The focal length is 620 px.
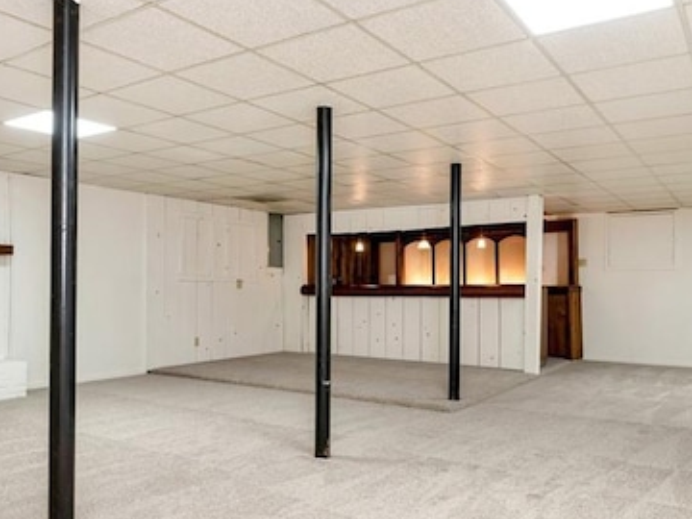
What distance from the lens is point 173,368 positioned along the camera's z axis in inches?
359

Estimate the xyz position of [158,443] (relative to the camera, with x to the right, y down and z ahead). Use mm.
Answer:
(-1529, 1498, 4960)

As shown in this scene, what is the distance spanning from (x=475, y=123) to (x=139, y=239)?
18.3 feet

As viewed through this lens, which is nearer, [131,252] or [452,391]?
[452,391]

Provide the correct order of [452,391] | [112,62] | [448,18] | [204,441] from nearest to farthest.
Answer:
[448,18], [112,62], [204,441], [452,391]

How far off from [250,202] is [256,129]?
15.9 feet

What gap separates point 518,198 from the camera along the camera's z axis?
947 cm

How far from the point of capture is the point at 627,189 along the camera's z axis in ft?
27.7

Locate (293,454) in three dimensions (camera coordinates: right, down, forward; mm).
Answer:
(-405, 1487, 4656)

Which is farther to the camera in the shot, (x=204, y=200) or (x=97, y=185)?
(x=204, y=200)

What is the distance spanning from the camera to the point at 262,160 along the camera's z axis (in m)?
6.66

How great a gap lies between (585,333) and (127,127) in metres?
8.57

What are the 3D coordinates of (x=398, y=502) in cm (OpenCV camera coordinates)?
(31, 144, 364)

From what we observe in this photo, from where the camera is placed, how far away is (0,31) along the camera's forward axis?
10.9 ft

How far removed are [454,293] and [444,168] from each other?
144 centimetres

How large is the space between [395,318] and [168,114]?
654 cm

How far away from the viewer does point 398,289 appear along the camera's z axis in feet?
34.6

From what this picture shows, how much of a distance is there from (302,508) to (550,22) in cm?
295

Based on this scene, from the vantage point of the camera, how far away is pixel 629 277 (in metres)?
10.6

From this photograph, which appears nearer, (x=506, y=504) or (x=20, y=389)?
(x=506, y=504)

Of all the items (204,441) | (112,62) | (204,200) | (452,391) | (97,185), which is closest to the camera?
(112,62)

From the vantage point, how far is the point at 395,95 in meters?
4.41

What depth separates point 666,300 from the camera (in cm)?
1031
